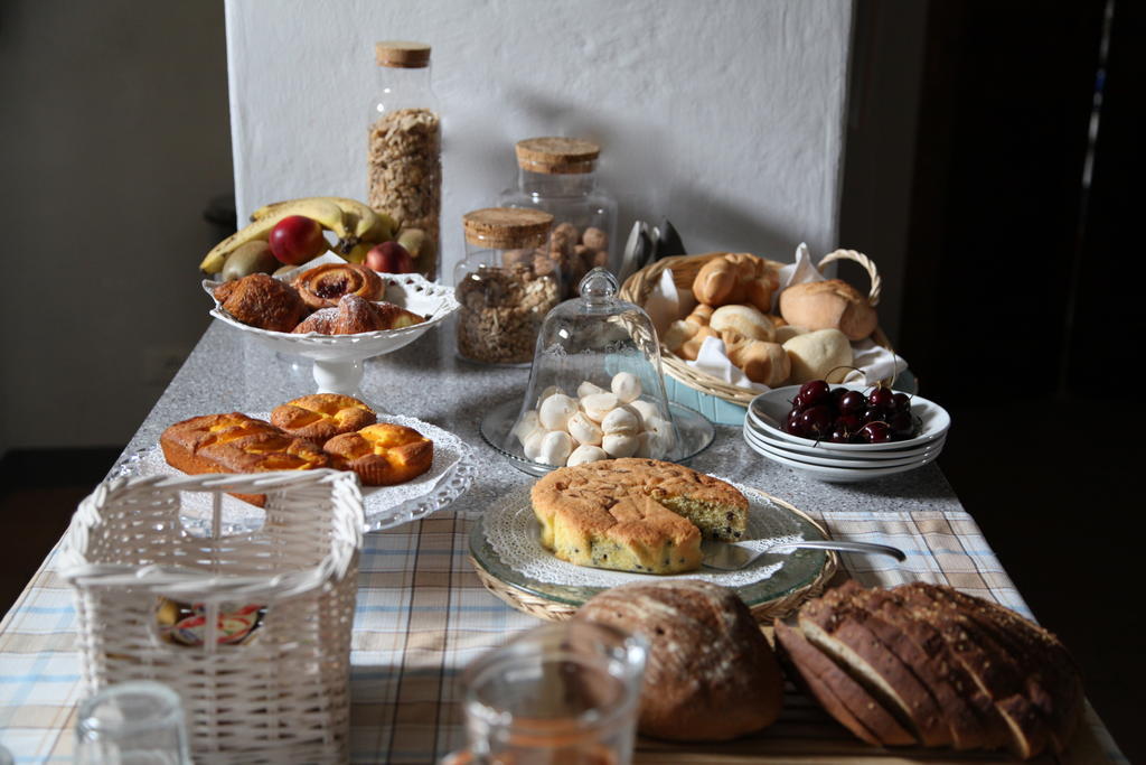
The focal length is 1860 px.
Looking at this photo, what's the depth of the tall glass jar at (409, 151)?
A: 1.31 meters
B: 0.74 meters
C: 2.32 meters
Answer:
C
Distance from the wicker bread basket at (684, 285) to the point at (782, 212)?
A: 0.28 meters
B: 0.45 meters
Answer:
A
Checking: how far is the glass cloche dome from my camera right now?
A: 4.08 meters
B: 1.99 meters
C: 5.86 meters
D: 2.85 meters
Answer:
B
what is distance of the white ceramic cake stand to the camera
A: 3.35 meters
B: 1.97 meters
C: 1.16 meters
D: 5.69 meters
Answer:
B
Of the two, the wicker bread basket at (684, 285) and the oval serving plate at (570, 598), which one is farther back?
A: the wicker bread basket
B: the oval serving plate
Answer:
A
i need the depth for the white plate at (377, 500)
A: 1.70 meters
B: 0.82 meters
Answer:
A
